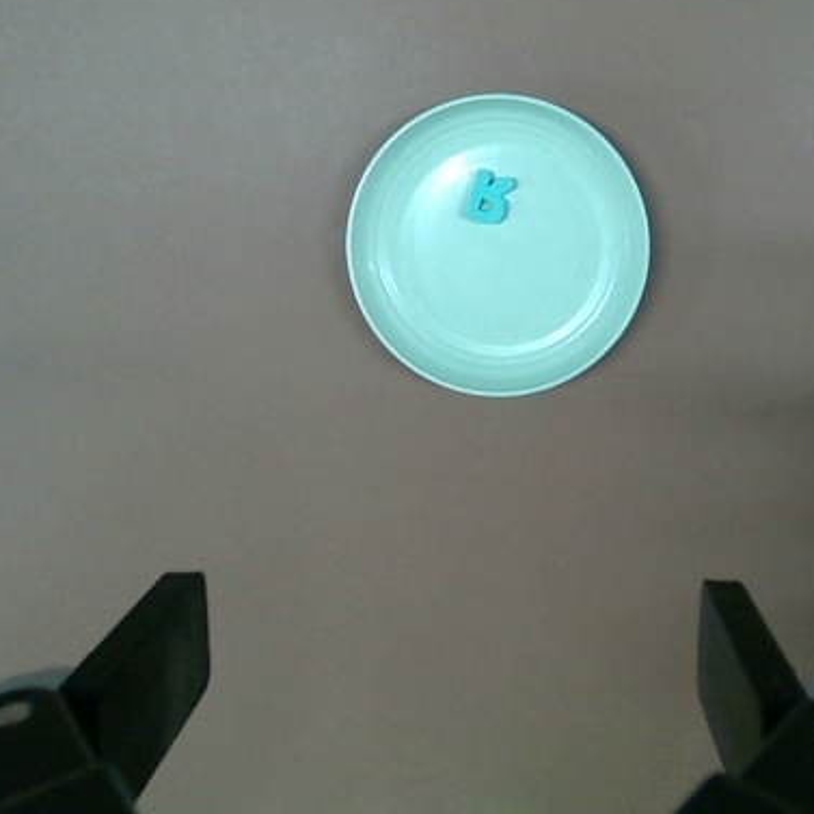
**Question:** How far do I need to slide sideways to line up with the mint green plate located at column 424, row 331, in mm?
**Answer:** 48mm left, approximately.

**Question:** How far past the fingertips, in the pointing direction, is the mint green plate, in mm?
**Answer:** 416mm along the approach axis.

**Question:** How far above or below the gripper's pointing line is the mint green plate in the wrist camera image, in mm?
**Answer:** It's 8mm up.

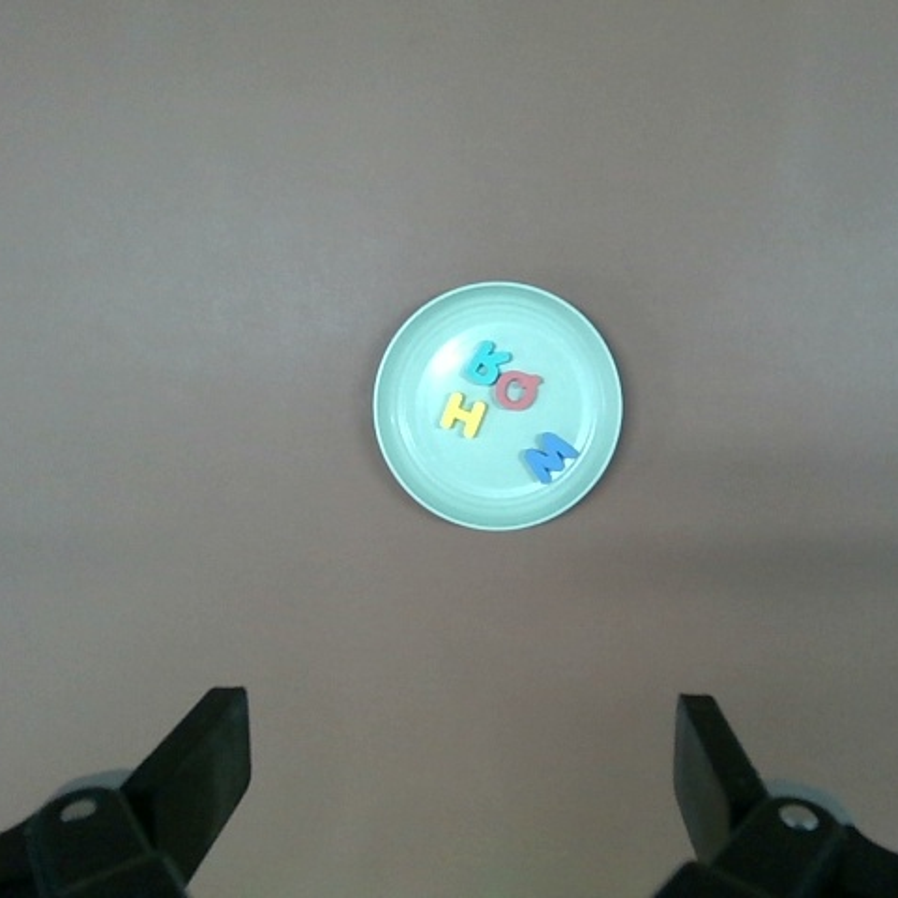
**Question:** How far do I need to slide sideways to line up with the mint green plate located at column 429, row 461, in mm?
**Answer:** 57mm left, approximately.

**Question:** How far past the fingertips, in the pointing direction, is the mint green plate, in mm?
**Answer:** 444mm along the approach axis.

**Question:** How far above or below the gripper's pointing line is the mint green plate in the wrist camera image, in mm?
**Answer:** It's 20mm up.

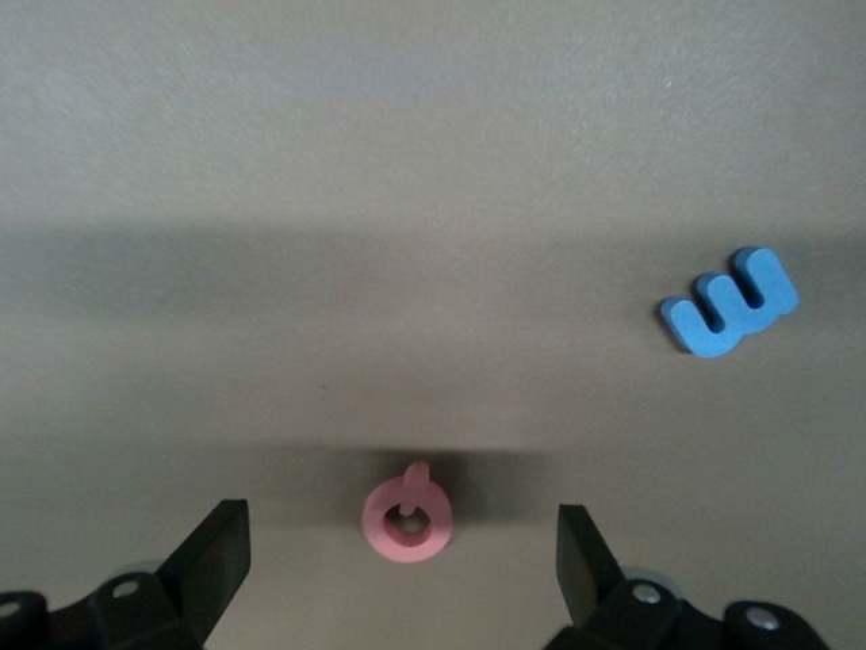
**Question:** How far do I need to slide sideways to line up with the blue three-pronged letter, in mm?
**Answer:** 104mm right, approximately.

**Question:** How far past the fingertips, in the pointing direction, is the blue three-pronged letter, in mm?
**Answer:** 8mm along the approach axis.

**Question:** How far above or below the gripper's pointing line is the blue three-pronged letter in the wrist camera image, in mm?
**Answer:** It's 70mm up.

